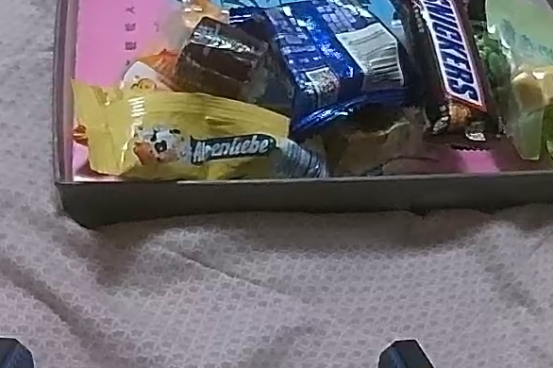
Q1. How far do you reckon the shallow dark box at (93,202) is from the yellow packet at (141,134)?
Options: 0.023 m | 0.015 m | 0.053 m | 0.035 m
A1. 0.035 m

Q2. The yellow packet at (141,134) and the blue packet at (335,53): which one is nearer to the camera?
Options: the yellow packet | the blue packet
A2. the yellow packet

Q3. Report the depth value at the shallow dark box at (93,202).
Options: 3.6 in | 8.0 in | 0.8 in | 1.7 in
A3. 8.0 in

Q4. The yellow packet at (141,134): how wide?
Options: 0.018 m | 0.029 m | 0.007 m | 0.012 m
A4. 0.029 m

